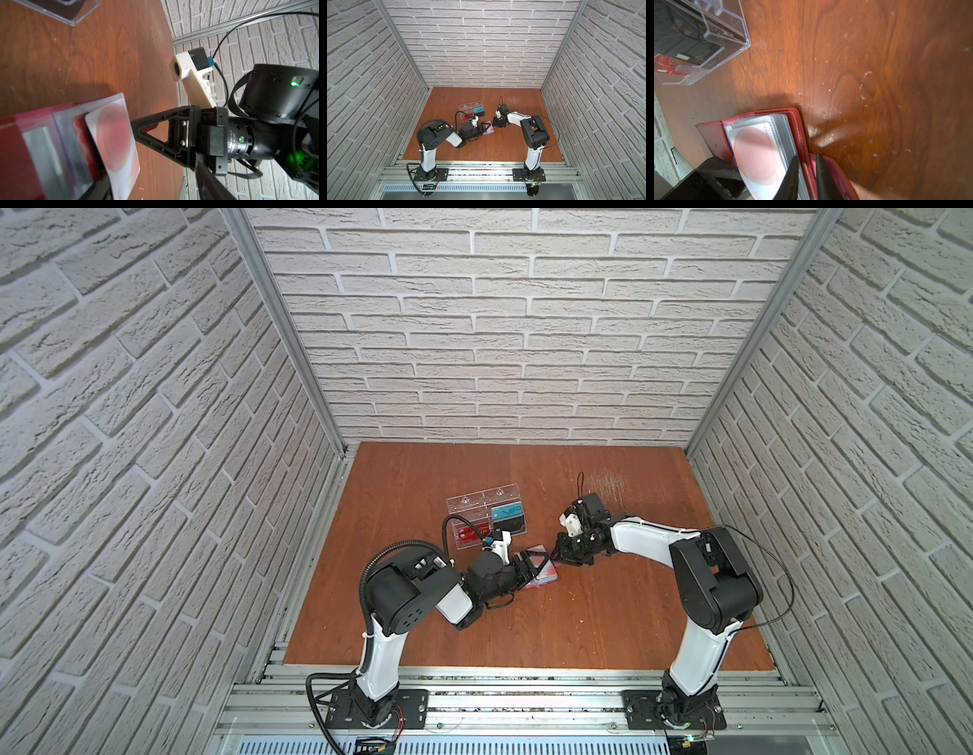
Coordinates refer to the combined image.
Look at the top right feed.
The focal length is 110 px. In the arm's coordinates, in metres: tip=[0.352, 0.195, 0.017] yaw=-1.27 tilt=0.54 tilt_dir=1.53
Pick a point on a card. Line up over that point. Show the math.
Card: pixel (757, 155)
Where the gripper would land: (806, 160)
Gap right in the picture ≈ -0.039 m
Gap up in the picture ≈ 0.002 m
Picture right, in the arm's axes = (cos(yaw), sin(yaw)) = (cos(-1.27), sin(-1.27)) = (0.296, -0.955)
Picture up, in the arm's axes = (-sin(yaw), cos(yaw)) = (0.955, 0.296)
Move = gap right · picture right + gap up · picture up = -0.039 · (0.296, -0.955) + 0.002 · (0.955, 0.296) = (-0.010, 0.038) m
Goal = tip + move = (0.352, 0.195) + (-0.010, 0.038) = (0.342, 0.233) m
Distance to move = √((-0.010)² + 0.038²) = 0.039 m
Lined up before the move (within 0.02 m)? 0.039 ≥ 0.02, so no
